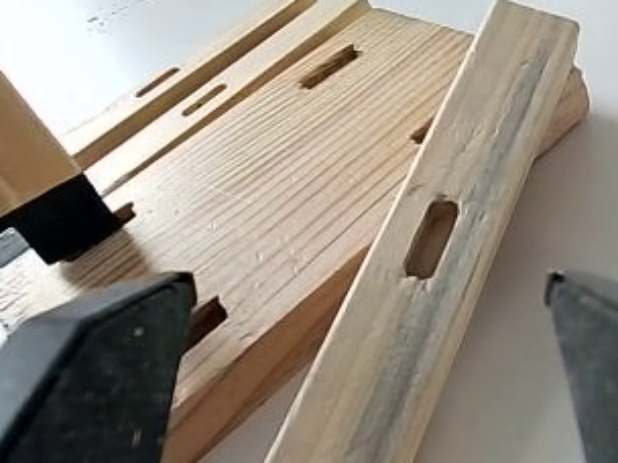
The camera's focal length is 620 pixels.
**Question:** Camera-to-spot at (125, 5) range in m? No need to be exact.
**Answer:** 0.53 m

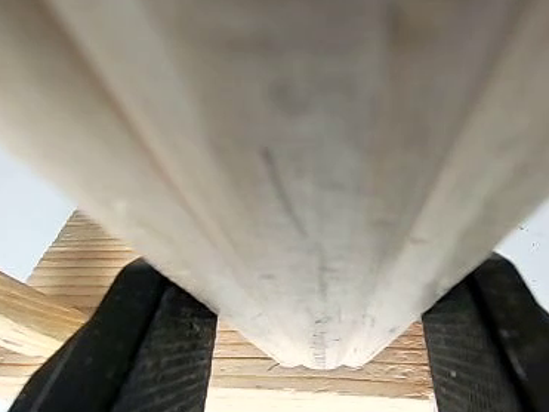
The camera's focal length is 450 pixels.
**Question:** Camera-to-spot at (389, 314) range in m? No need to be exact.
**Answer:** 0.08 m

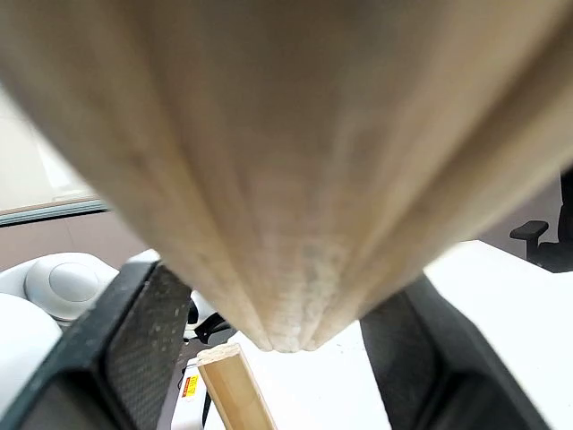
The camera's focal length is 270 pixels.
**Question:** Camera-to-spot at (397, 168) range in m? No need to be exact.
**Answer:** 0.06 m

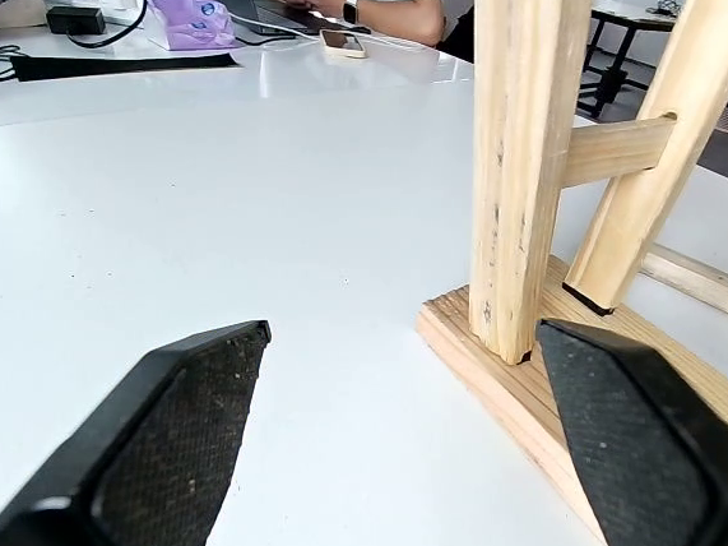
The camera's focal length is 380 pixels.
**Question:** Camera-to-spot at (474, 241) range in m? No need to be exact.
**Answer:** 0.20 m

